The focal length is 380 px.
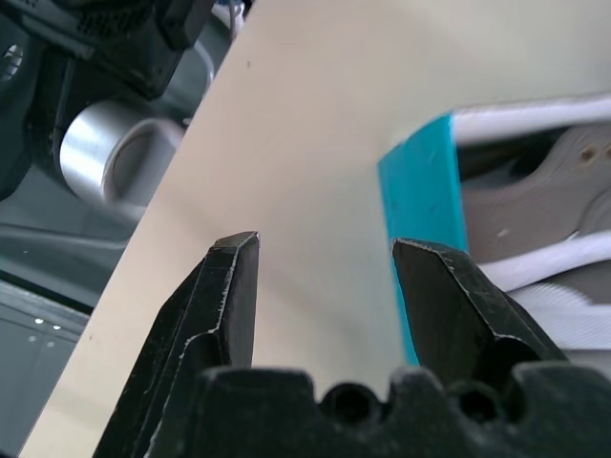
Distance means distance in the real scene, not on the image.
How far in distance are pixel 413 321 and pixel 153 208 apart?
0.438ft

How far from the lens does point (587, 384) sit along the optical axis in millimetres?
57

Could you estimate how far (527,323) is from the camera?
65 mm

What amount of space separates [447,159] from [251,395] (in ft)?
0.336

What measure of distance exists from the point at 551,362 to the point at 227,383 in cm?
5.4

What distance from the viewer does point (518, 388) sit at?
0.190 feet

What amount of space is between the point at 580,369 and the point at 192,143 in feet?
0.557

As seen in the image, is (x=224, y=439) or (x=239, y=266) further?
(x=239, y=266)

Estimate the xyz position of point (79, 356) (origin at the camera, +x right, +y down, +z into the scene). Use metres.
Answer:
(-0.105, 0.061, 0.177)

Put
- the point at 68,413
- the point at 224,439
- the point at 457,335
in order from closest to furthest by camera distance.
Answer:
1. the point at 224,439
2. the point at 457,335
3. the point at 68,413

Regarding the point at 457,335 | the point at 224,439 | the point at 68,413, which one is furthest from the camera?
the point at 68,413

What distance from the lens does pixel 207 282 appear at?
7.2cm

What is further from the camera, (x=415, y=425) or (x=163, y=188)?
(x=163, y=188)

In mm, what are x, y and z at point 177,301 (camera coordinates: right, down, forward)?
(-23, 14, 69)

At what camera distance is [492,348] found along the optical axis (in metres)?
0.063

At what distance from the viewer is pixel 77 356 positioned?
177 mm

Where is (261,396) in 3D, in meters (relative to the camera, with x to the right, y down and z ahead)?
(-0.006, 0.024, 0.054)

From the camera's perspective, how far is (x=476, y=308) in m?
0.067

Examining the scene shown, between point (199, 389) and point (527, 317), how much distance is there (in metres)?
0.057

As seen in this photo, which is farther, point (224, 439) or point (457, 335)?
point (457, 335)

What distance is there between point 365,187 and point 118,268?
0.417ft

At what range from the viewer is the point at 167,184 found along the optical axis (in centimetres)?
18.0

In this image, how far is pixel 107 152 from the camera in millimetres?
286
